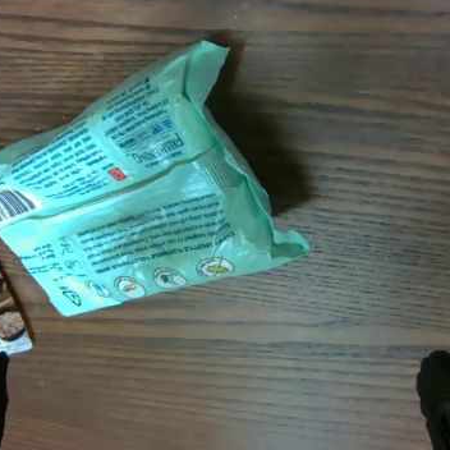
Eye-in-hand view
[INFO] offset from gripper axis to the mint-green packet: Left by 3.2 cm / up by 2.5 cm.
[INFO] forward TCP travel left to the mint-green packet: 5.6 cm.
